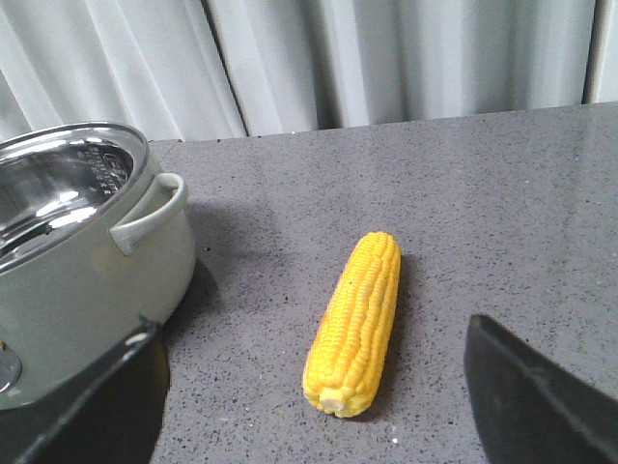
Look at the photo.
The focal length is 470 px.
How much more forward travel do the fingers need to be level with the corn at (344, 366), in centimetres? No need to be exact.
About 14 centimetres
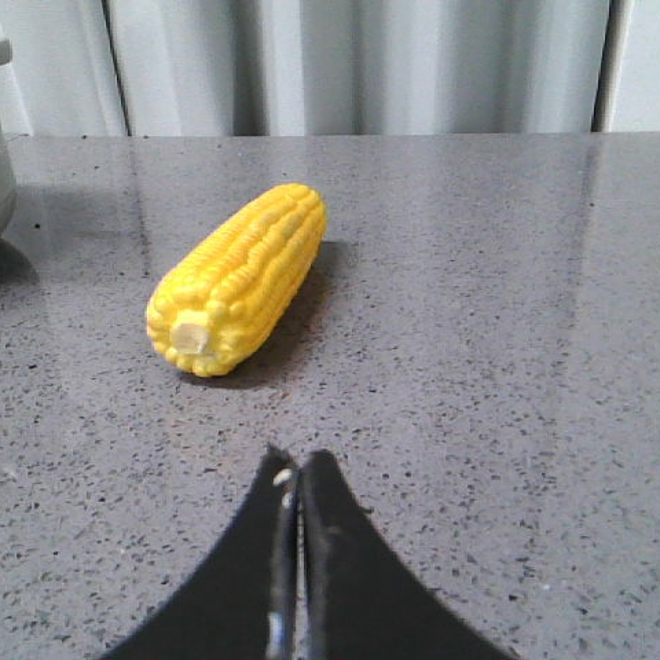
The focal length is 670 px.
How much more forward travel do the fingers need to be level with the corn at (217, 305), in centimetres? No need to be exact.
About 14 centimetres
